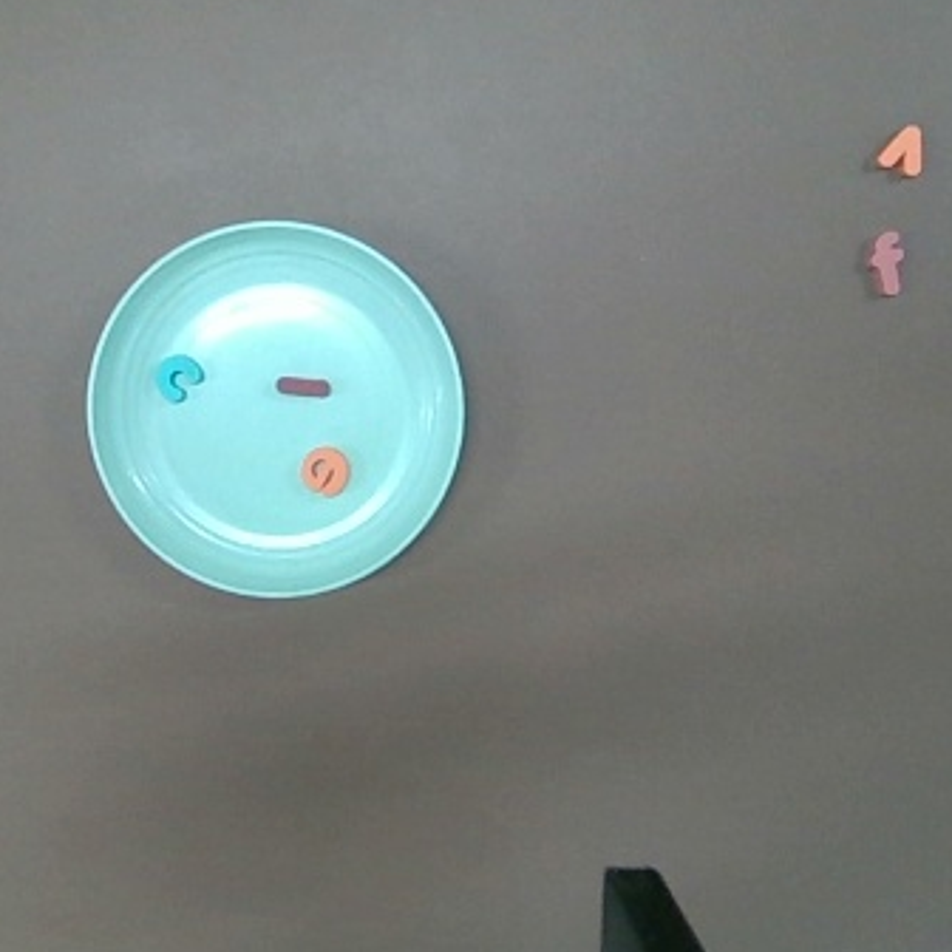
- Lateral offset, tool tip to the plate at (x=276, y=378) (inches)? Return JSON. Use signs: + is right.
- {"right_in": -1.2}
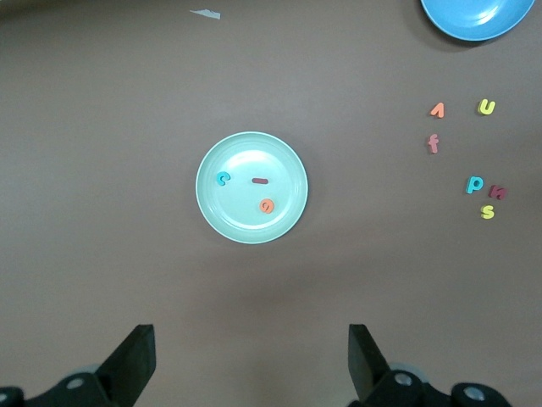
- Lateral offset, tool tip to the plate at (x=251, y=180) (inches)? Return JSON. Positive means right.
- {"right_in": -1.2}
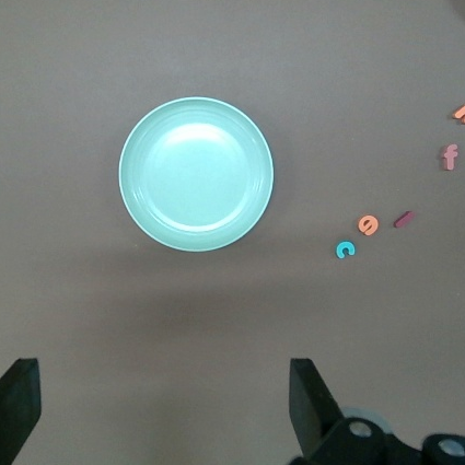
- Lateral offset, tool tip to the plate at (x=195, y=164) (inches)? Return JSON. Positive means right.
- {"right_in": 0.5}
